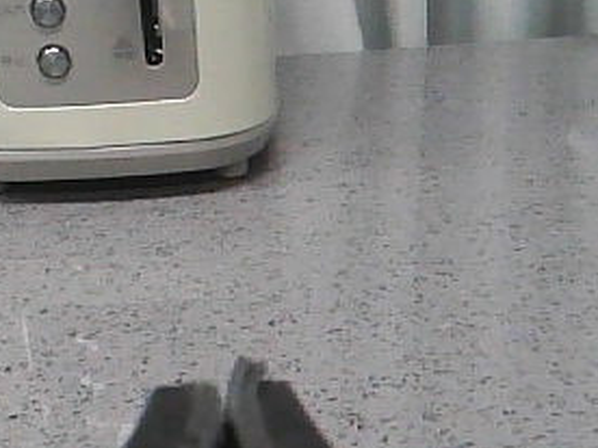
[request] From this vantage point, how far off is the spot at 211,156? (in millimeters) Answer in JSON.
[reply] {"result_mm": 446}
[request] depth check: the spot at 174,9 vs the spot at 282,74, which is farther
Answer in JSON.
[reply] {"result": "spot at 282,74"}
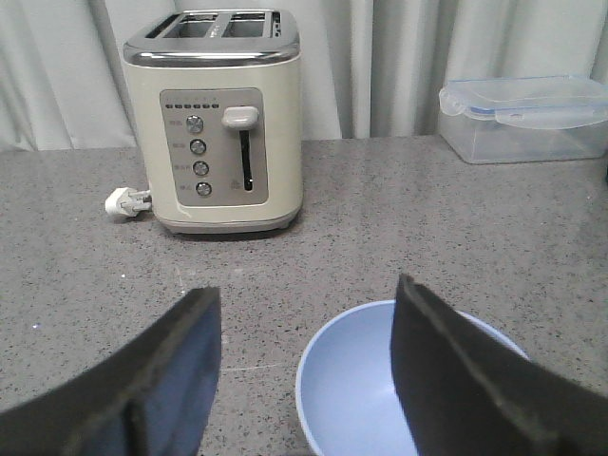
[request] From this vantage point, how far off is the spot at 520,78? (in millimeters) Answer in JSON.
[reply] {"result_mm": 671}
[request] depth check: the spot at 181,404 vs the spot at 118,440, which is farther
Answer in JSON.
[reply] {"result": "spot at 181,404"}
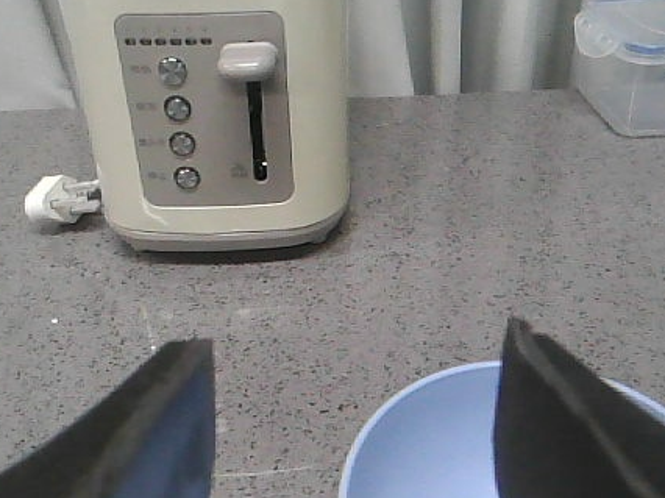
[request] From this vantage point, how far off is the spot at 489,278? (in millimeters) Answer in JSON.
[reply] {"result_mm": 444}
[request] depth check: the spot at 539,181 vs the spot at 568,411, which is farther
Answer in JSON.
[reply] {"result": "spot at 539,181"}
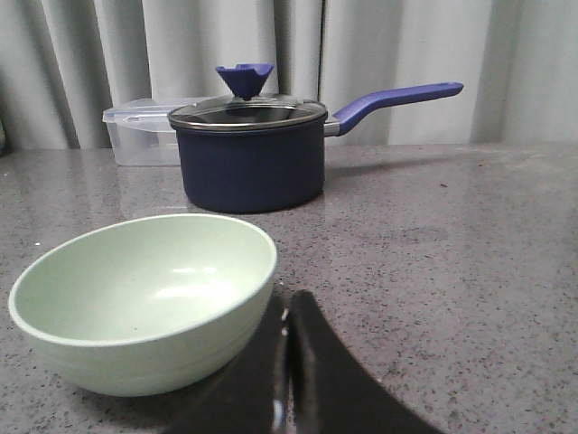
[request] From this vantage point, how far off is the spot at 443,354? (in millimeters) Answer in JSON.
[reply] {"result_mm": 250}
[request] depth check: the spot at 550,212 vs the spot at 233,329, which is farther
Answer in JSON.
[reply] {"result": "spot at 550,212"}
